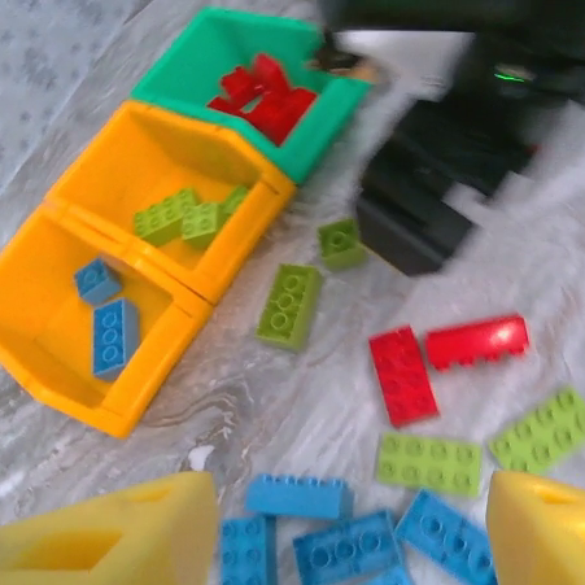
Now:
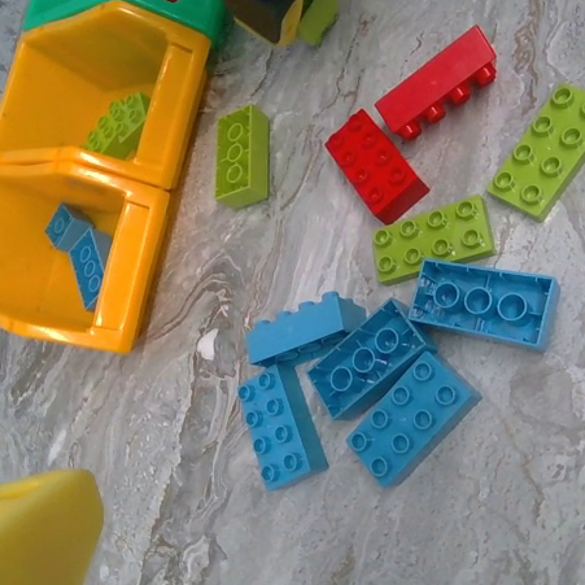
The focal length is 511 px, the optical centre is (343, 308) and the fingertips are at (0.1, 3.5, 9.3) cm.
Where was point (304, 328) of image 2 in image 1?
[305, 503]
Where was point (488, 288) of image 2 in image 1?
[465, 538]
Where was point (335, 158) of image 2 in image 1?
[373, 357]
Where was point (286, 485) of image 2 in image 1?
out of view
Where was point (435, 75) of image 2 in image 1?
[479, 338]
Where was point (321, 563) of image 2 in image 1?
out of view
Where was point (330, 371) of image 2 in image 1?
[312, 546]
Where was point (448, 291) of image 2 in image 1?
[433, 522]
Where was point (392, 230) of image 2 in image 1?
[400, 439]
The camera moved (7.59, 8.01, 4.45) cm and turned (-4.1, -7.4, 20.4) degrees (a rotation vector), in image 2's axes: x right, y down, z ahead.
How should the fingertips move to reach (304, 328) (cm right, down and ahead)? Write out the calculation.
Same point in image 1: (305, 503)
Lens distortion: small
Without the rotation = (305, 503) rotated by (4.1, 7.4, -20.4) degrees = (433, 454)
Disparity in x = 433 − 304 = 129 px
Pixels from centre = 433 − 343 = 90 px
Depth = (focal length × move right − pixels from centre × move ahead) ÷ disparity = (511 × 7.59 − 90 × 4.45) ÷ 129 = (3878.49 − 400.5) ÷ 129 = 3477.99 ÷ 129 = 27.0 cm
Right of the camera = (x − centre x) × depth ÷ focal length = (304 − 343) × 27.0 ÷ 511 = -2.1 cm
Down from the camera = (y − centre y) × depth ÷ focal length = (328 − 308) × 27.0 ÷ 511 = 1.1 cm
Offset = (right, down, depth) − fingertips = (-2.1, 1.1, 27.0) − (0.1, 3.5, 9.3) = (-2.2, -2.4, 17.7) cm
Would closing now pinch that exact spot? no
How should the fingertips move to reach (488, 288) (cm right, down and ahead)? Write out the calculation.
Same point in image 1: (465, 538)
Lens distortion: small
Without the rotation = (465, 538) rotated by (4.1, 7.4, -20.4) degrees = (601, 437)
Disparity in y = 437 − 288 = 149 px
Pixels from centre = 437 − 308 = 129 px
Depth = (focal length × move down − pixels from centre × move ahead) ÷ disparity = (511 × 8.01 − 129 × 4.45) ÷ 149 = (4093.11 − 574.05) ÷ 149 = 3519.06 ÷ 149 = 23.6 cm
Right of the camera = (x − centre x) × depth ÷ focal length = (488 − 343) × 23.6 ÷ 511 = 6.7 cm
Down from the camera = (y − centre y) × depth ÷ focal length = (288 − 308) × 23.6 ÷ 511 = -0.9 cm
Offset = (right, down, depth) − fingertips = (6.7, -0.9, 23.6) − (0.1, 3.5, 9.3) = (6.6, -4.4, 14.3) cm
Would closing now pinch that exact spot? no
